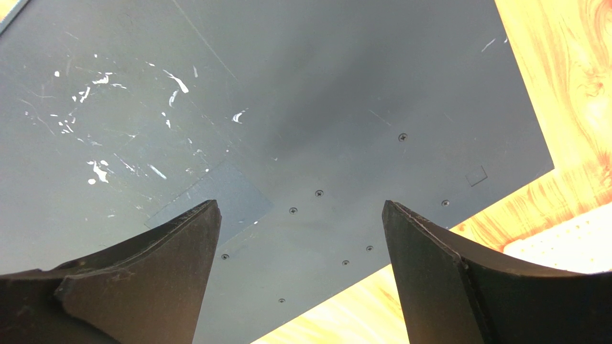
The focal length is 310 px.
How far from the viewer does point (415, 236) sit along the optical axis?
0.351 feet

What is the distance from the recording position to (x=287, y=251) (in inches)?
9.61

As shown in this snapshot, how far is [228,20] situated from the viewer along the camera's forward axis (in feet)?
0.53

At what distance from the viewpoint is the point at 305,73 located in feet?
0.58

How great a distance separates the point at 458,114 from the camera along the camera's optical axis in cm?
19.9

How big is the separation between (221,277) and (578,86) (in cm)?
32.7

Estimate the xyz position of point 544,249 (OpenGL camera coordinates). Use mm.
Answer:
(255, -82, -321)

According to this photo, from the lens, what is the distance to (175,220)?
0.11 meters

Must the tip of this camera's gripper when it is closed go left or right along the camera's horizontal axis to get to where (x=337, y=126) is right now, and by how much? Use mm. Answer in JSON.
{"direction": "right", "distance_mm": 23}

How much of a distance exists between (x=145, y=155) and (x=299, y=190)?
0.336ft

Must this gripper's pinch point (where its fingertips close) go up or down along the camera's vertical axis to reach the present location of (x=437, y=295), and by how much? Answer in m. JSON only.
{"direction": "down", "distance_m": 0.019}

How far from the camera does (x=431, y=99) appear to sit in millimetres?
192

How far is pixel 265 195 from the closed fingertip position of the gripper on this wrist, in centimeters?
7.2

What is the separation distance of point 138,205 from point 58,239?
0.07m

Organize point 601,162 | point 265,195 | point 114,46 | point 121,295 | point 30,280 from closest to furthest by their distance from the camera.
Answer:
point 30,280 < point 121,295 < point 114,46 < point 265,195 < point 601,162

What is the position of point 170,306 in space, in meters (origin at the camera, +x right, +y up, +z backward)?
(-0.041, -0.042, -0.096)

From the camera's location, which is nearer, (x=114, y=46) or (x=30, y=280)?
(x=30, y=280)

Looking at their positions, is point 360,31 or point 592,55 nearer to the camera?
point 360,31

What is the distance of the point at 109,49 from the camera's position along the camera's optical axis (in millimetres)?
162

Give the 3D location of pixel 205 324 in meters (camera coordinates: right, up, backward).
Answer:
(-0.088, -0.140, -0.279)

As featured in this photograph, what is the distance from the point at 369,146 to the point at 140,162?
0.489ft

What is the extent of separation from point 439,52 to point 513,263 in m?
0.14

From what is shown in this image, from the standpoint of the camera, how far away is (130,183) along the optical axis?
203 mm

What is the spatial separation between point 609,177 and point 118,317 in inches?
16.02

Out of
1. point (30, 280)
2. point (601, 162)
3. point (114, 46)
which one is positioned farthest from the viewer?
point (601, 162)

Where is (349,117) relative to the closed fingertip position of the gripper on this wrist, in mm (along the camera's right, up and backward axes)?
(30, 51, -44)
